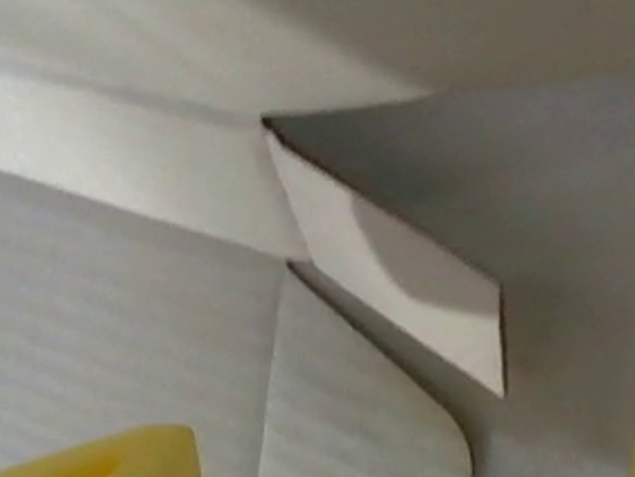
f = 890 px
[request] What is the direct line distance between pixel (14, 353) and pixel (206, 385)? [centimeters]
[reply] 3.3
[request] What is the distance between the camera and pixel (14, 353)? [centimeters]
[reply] 13.5
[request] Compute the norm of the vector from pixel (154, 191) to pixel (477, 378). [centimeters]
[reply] 4.7
